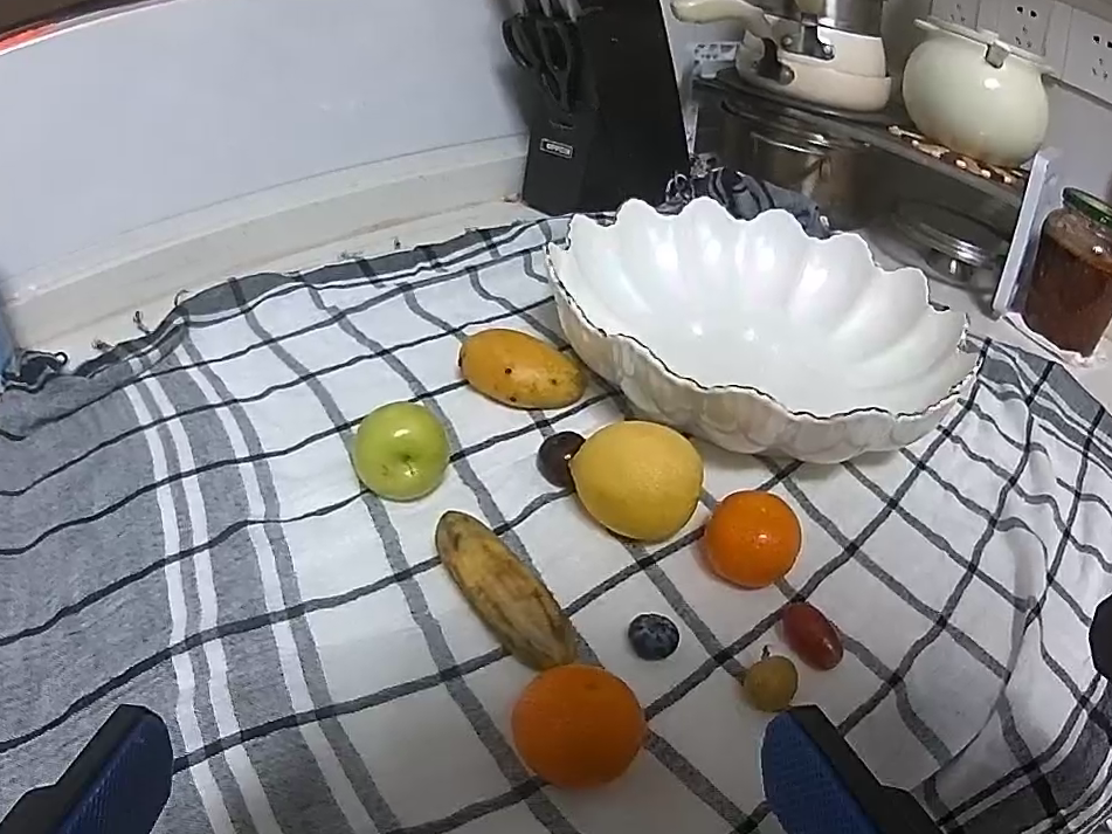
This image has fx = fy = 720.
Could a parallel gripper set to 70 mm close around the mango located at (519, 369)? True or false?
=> true
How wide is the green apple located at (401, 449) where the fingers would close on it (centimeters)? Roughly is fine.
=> approx. 5 cm
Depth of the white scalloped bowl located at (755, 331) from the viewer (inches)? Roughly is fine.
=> approx. 19 in
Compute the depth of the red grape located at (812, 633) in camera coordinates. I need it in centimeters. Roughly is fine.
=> approx. 28 cm
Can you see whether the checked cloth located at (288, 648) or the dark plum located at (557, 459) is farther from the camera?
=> the dark plum
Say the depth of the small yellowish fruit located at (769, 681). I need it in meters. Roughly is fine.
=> approx. 0.27 m
